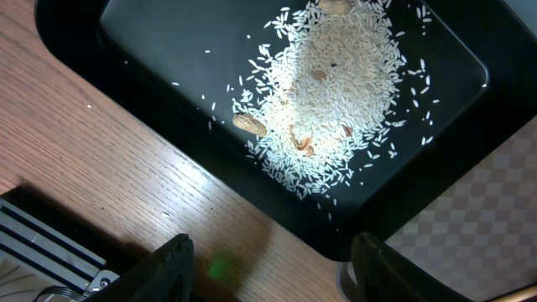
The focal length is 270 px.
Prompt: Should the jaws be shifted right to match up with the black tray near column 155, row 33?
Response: no

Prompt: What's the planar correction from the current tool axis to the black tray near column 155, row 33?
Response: Move the gripper 8.3 cm to the left and 6.2 cm up.

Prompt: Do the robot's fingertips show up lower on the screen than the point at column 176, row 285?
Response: No.

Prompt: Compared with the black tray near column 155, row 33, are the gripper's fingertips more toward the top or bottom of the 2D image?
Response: The gripper's fingertips are nearer the bottom of the 2D image than the black tray near column 155, row 33.

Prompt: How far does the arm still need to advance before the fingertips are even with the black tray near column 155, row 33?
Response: It's 14.3 cm.

